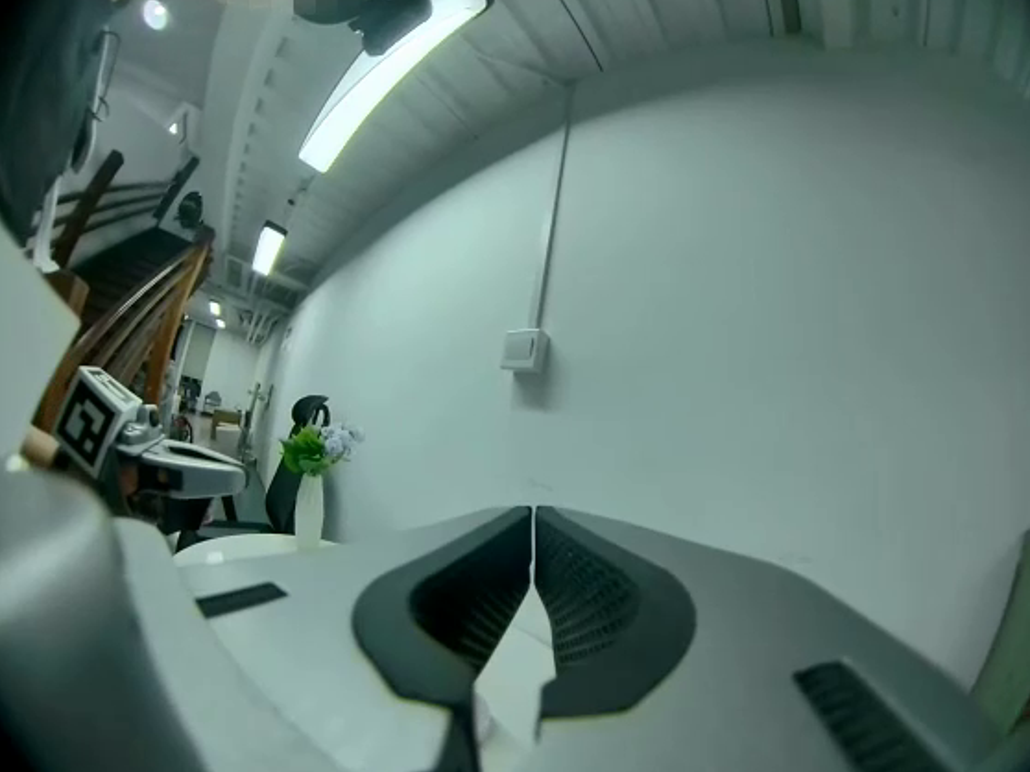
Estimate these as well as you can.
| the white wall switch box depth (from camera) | 572 mm |
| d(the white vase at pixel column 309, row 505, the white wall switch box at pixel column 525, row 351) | 663 mm |
